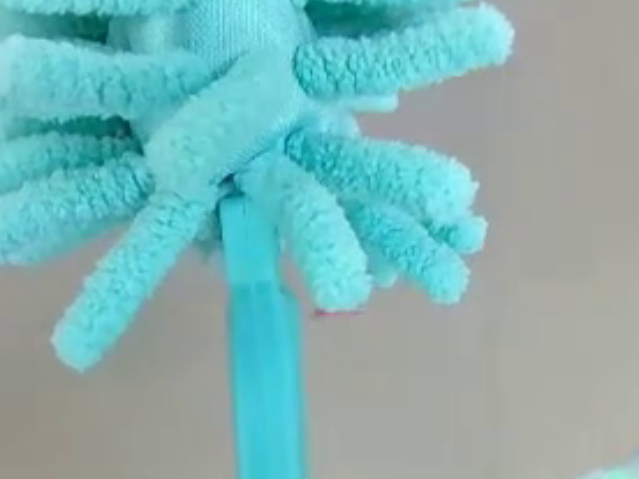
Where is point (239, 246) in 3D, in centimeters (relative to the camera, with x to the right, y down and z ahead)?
(-1.0, 0.1, 10.8)

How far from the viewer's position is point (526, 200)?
1.950ft

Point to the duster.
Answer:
[223,56]

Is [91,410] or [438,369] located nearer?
[91,410]

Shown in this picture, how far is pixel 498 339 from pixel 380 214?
49.8cm

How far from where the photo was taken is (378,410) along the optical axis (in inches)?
22.61

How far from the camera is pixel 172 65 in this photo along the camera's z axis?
103mm

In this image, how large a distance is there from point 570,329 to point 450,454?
0.132m

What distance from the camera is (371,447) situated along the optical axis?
1.887 ft

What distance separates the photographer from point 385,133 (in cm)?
56.0

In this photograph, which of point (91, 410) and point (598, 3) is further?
point (598, 3)

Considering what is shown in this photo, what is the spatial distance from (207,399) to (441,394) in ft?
0.551

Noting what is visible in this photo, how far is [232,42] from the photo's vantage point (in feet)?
0.342

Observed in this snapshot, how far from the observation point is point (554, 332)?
0.611m

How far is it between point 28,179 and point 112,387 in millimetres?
428

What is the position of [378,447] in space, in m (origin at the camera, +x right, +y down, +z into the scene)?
(0.043, 0.145, 0.577)

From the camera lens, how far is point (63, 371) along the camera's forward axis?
20.00 inches
